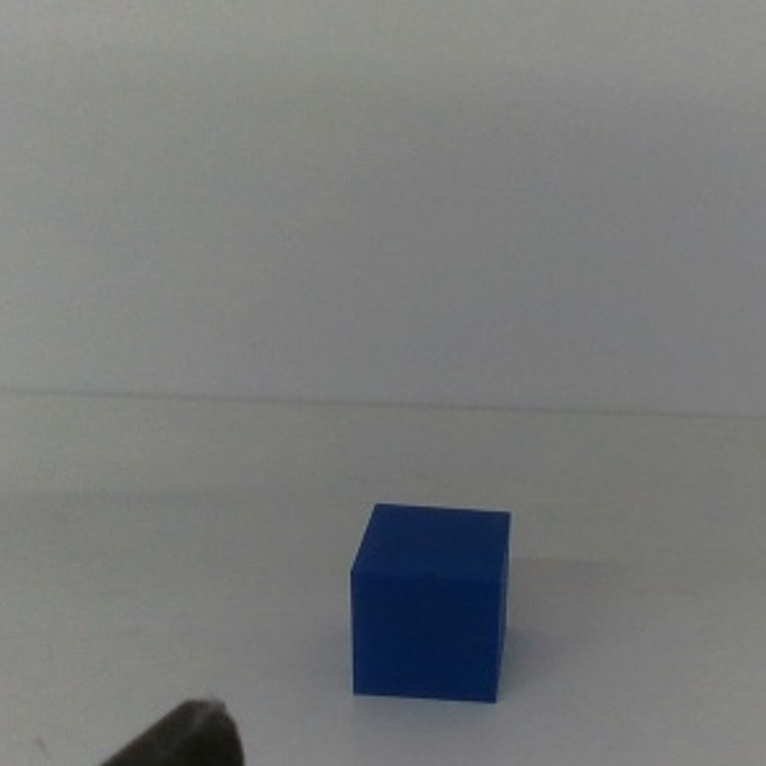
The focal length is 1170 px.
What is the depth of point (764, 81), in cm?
59.8
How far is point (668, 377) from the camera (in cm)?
66.7
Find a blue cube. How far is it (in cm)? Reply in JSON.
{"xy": [427, 575], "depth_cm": 39.3}
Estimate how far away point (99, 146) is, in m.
0.60
